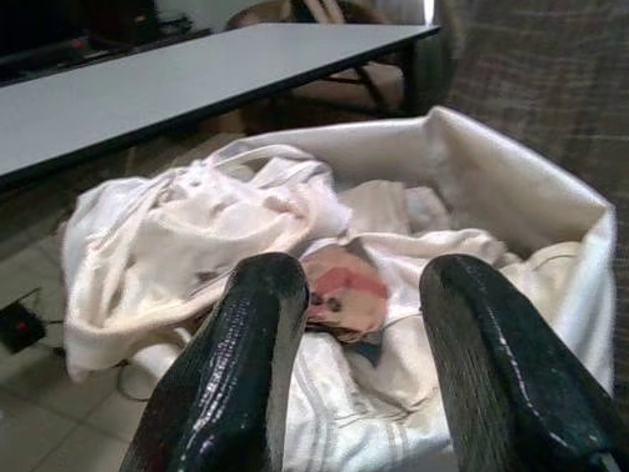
Q: Find the depth of the surface at 301,68.
A: 999 mm B: 1954 mm C: 261 mm D: 511 mm
A: A: 999 mm
Q: In this photo, does the surface at 168,231 lie less than 900 mm from the point the shot was taken from?
A: No B: Yes
A: B: Yes
Q: Compare the depth of the surface at 324,257 and the surface at 283,136. Which is farther?
A: the surface at 283,136 B: the surface at 324,257
A: A: the surface at 283,136
Q: how far the surface at 435,237 from the surface at 168,231
A: 204 mm B: 105 mm C: 54 mm
A: A: 204 mm
Q: Which is nearest the camera out of the surface at 435,237 and the surface at 565,363?
A: the surface at 565,363 B: the surface at 435,237
A: A: the surface at 565,363
